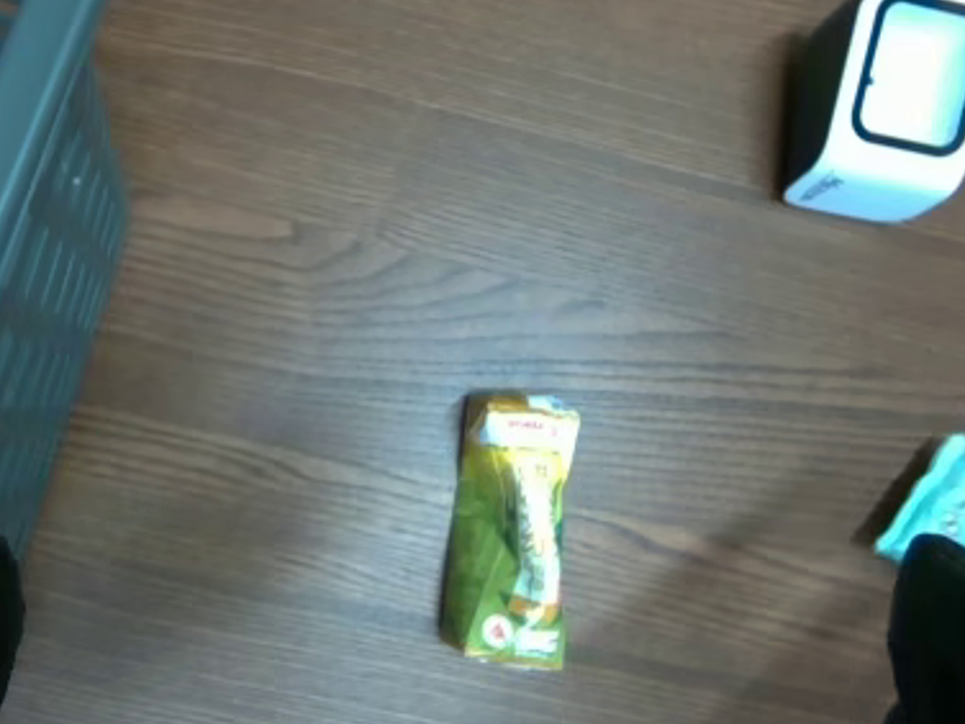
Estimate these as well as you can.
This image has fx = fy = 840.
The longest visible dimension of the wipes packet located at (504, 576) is thirteen centimetres.
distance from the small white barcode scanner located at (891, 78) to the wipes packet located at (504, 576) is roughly thirty-five centimetres
